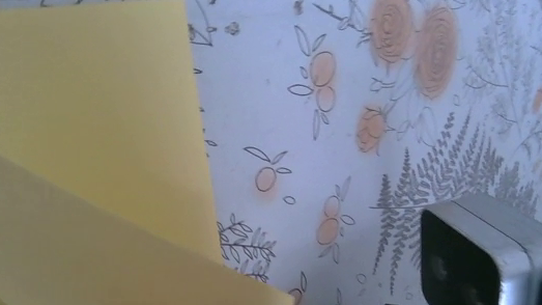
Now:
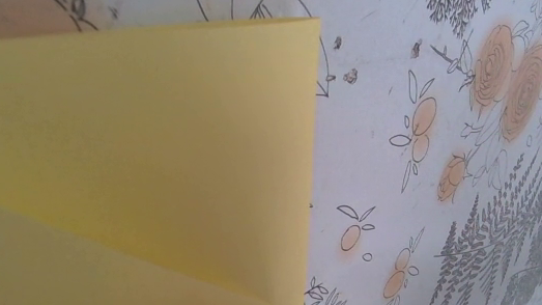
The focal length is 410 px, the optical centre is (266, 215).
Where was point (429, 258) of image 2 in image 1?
[364, 209]
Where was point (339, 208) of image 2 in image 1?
[246, 149]
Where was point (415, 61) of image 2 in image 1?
[299, 18]
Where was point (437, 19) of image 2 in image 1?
out of view
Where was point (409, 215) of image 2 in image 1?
[329, 163]
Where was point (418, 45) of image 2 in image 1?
[299, 3]
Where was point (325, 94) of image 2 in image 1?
[209, 44]
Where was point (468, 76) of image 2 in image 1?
[365, 33]
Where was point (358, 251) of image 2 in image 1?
[277, 193]
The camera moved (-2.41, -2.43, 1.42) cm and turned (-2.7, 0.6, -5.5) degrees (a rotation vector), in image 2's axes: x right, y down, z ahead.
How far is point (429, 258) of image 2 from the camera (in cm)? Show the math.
In image 1: (364, 209)
Lens distortion: small
Corrected for the turn = (364, 209) rotated by (2.7, -0.6, 5.5) degrees = (361, 199)
Disparity in x = 361 − 429 = -68 px
Pixels from centre = 361 − 266 = 95 px
Depth = (focal length × move right − pixels from centre × move ahead) ÷ disparity = (410 × (-2.41) − 95 × 1.42) ÷ (-68) = (-988.1 − 134.9) ÷ (-68) = -1123 ÷ (-68) = 16.5 cm
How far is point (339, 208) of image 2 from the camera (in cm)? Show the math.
In image 1: (246, 149)
Lens distortion: small
Corrected for the turn = (246, 149) rotated by (2.7, -0.6, 5.5) degrees = (249, 127)
Disparity in x = 249 − 339 = -90 px
Pixels from centre = 249 − 266 = -17 px
Depth = (focal length × move right − pixels from centre × move ahead) ÷ disparity = (410 × (-2.41) − (-17) × 1.42) ÷ (-90) = (-988.1 − (-24.14)) ÷ (-90) = -963.96 ÷ (-90) = 10.7 cm
